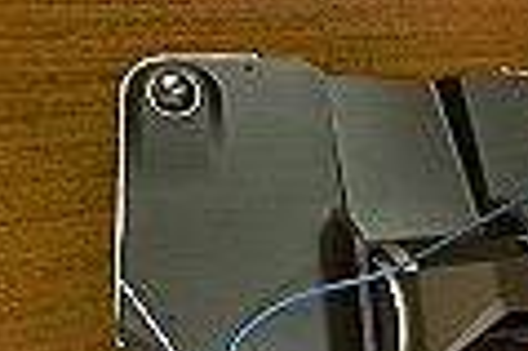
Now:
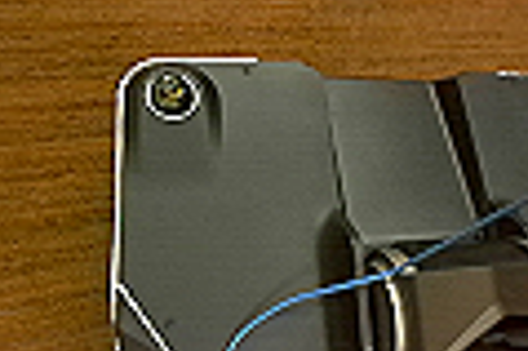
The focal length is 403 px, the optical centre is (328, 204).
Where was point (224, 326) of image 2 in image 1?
[227, 323]
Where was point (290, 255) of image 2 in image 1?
[292, 252]
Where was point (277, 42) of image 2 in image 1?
[278, 39]
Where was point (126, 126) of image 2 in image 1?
[127, 123]
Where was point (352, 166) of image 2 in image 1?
[354, 163]
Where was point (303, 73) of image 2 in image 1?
[305, 69]
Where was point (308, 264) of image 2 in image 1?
[310, 261]
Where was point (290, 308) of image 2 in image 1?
[295, 304]
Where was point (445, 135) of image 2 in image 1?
[446, 128]
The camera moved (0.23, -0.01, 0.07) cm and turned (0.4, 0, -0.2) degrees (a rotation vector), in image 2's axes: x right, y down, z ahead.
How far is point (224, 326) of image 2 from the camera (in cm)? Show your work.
In image 1: (227, 323)
Lens distortion: small
Corrected for the turn = (227, 323) rotated by (-0.4, 0, 0.2) degrees = (226, 326)
Parallax in x = 226 - 224 = 2 px, too small to triangulate
Estimated depth: about 37.7 cm
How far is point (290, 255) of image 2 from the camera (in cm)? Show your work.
In image 1: (292, 252)
Lens distortion: small
Corrected for the turn = (292, 252) rotated by (-0.4, 0, 0.2) degrees = (292, 255)
Parallax in x = 292 - 290 = 2 px, too small to triangulate
Estimated depth: about 41.0 cm
